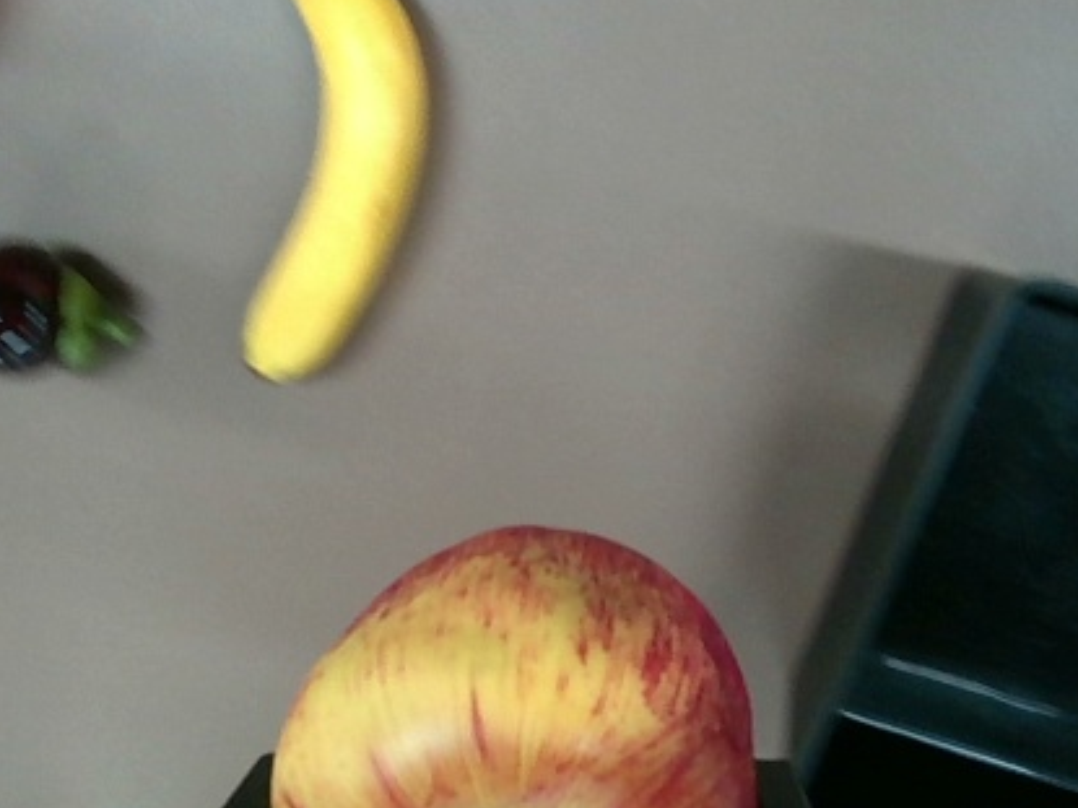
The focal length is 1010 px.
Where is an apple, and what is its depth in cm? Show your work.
Position in the image: (518, 793)
Opposite edges: (274, 795), (754, 795)
Span in pixels = 754 - 274 = 480 px
Physical span ≈ 6.4 cm
Distance = focal length · physical span / span in pixels = 1010 · 6.4 / 480 = 13.5 cm
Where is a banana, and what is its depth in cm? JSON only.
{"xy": [333, 253], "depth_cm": 42.0}
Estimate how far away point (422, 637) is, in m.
0.131
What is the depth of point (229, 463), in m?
0.500
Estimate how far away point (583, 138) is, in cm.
42.7
